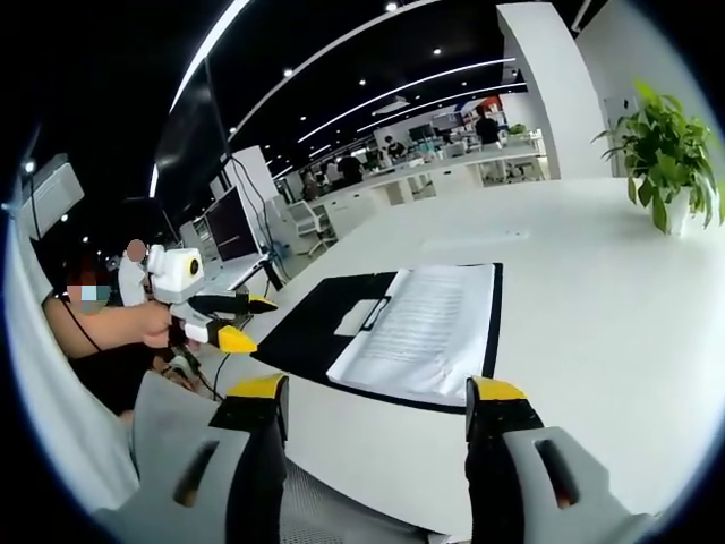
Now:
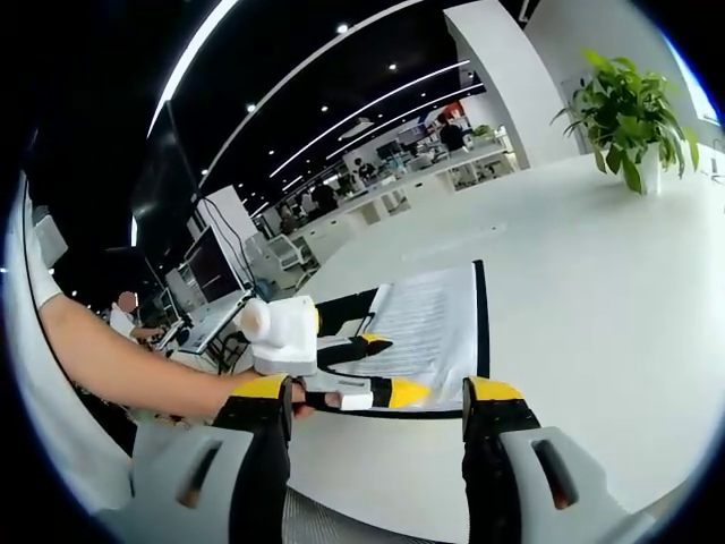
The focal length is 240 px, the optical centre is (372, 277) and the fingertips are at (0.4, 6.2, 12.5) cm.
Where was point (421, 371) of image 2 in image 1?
[428, 360]
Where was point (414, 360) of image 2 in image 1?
[422, 349]
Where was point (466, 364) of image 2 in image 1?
[472, 361]
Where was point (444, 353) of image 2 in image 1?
[452, 347]
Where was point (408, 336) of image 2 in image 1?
[420, 324]
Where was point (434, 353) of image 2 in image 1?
[442, 345]
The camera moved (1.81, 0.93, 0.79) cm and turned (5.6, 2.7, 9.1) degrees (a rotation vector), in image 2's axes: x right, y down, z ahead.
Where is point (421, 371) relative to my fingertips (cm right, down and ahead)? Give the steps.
Same point in image 1: (428, 360)
Lens distortion: too large to triangulate
Depth by eye: about 26.9 cm
Right of the camera: about 6.0 cm
Down from the camera: about 11.3 cm
From the fingertips = (right, down, depth) - fingertips = (6.0, 11.3, 26.9) - (0.4, 6.2, 12.5) = (5.6, 5.1, 14.4) cm
Between the fingers? no
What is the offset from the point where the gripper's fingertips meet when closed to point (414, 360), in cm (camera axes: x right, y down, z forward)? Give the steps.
Same point in image 1: (422, 349)
Lens distortion: too large to triangulate
Depth by eye: about 29.3 cm
Right of the camera: about 5.4 cm
Down from the camera: about 10.8 cm
From the fingertips = (right, down, depth) - fingertips = (5.4, 10.8, 29.3) - (0.4, 6.2, 12.5) = (5.0, 4.6, 16.8) cm
Between the fingers? no
